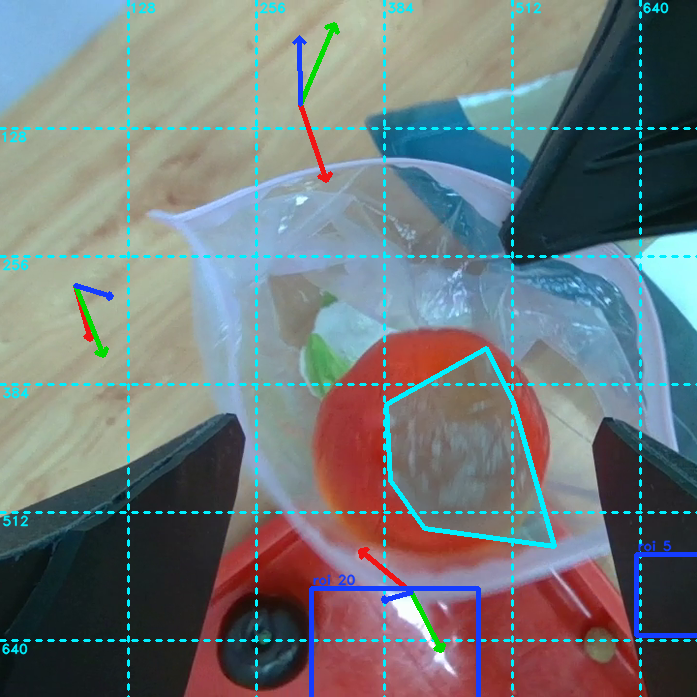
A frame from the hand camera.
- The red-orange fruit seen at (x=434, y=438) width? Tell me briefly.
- Something like 7.0 centimetres.
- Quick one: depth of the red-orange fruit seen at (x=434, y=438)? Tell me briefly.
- Estimated at 17.2 centimetres.
